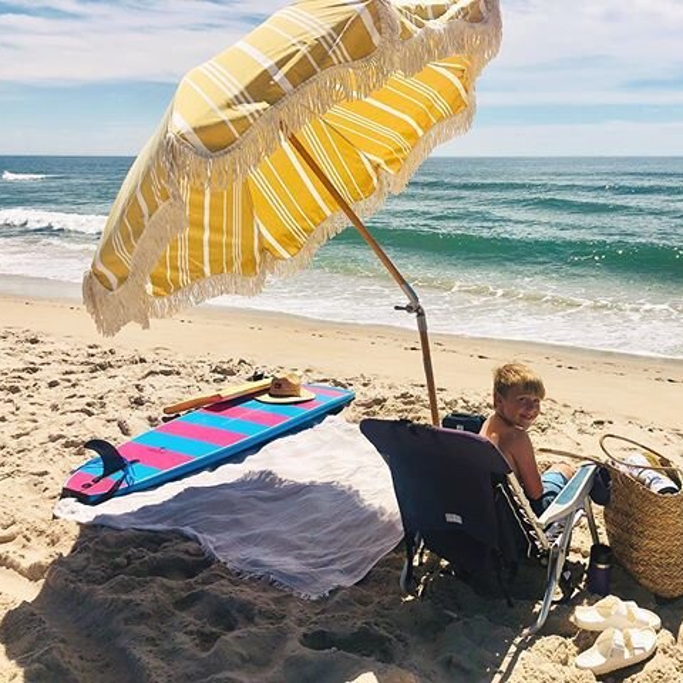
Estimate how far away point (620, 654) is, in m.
3.074
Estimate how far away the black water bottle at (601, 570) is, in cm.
360.5
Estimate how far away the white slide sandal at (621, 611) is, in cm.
324.0
